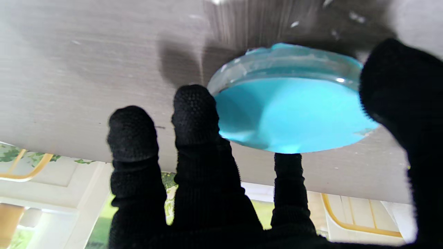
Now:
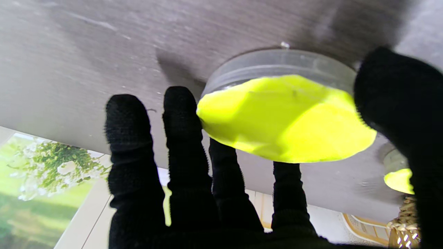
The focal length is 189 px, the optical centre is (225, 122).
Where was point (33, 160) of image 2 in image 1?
hidden
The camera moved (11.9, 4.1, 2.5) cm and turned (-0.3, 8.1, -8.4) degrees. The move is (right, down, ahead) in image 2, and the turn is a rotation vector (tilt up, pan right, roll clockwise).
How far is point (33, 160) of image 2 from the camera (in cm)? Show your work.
Same point in image 1: hidden, so can't triangulate
Estimated depth ≈ 41.1 cm
